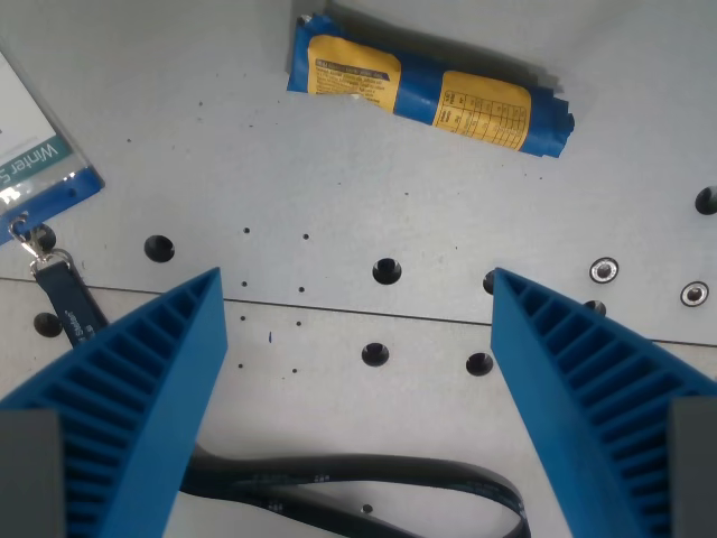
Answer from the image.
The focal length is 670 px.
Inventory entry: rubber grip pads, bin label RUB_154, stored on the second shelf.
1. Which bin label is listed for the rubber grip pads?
The rubber grip pads are listed under bin label RUB_154.
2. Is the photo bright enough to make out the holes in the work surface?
Yes, the lighting is even enough that the dark holes stand out clearly.
3. How much distance separates the camera from point (406, 109)? Give it in mm.
356 millimetres
4. Depth to point (695, 77), please. Give it in mm.
380 millimetres
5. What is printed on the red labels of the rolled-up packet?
The labels are yellow, with dark print.
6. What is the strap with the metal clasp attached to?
A badge in a clear holder.
